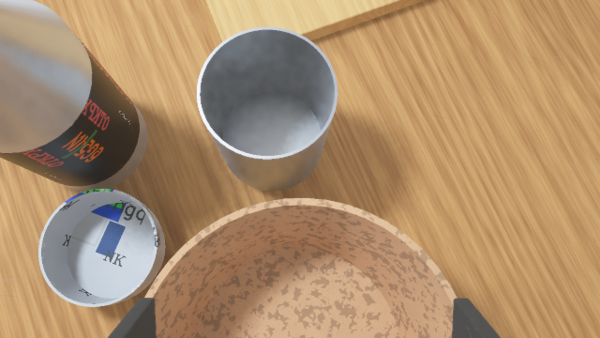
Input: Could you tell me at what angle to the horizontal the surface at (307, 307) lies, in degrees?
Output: around 0°
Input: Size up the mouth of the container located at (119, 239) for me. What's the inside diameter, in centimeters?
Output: around 5 centimeters
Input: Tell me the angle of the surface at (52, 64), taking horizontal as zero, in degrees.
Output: around 60°
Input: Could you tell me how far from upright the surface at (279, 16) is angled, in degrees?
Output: around 90°
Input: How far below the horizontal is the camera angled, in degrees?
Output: around 77°
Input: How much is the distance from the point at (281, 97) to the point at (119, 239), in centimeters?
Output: around 11 centimeters
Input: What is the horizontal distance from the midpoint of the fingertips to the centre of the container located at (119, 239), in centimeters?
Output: around 10 centimeters
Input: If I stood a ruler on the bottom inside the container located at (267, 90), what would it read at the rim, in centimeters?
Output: around 6 centimeters
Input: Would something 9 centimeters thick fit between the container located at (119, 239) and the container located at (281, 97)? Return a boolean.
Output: false
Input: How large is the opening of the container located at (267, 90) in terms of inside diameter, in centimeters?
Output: around 5 centimeters
